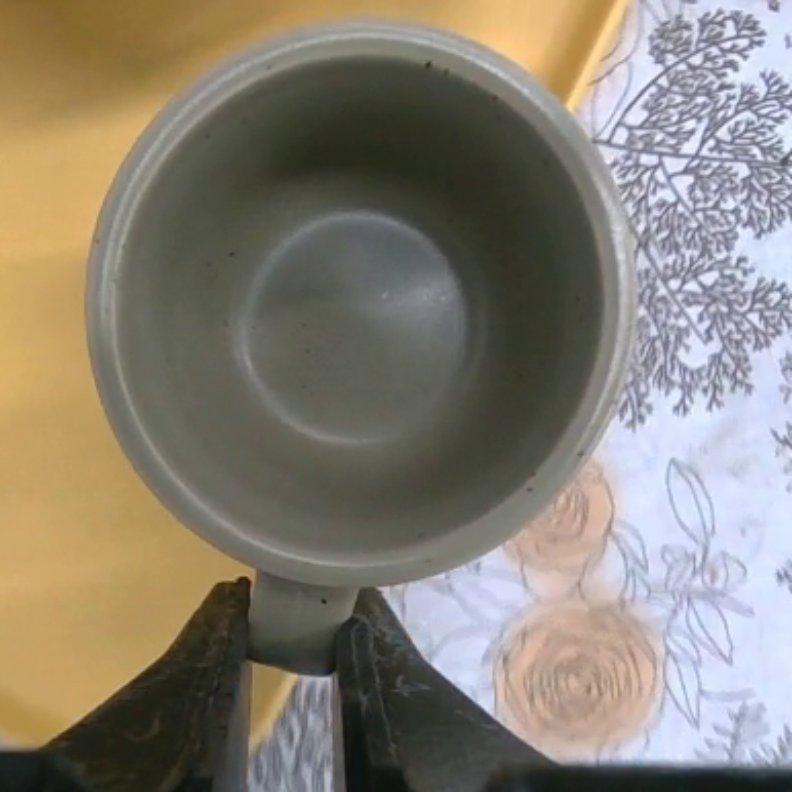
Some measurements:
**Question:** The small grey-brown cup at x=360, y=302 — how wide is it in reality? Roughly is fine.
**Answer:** I'd put it at 7 cm.

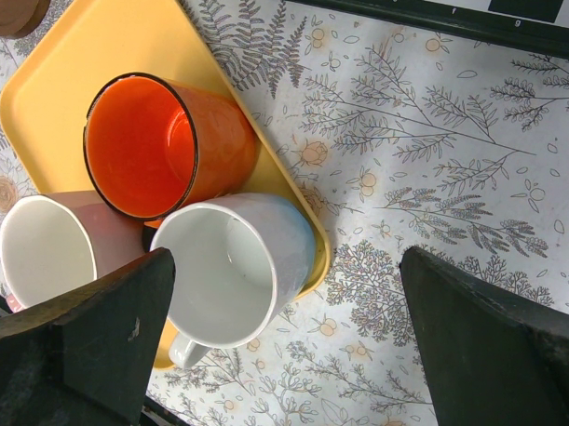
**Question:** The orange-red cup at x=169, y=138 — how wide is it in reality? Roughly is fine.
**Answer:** I'd put it at 11 cm.

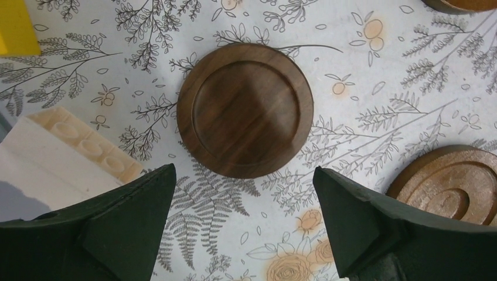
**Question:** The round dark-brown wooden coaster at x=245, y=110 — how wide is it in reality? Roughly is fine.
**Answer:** I'd put it at 9 cm.

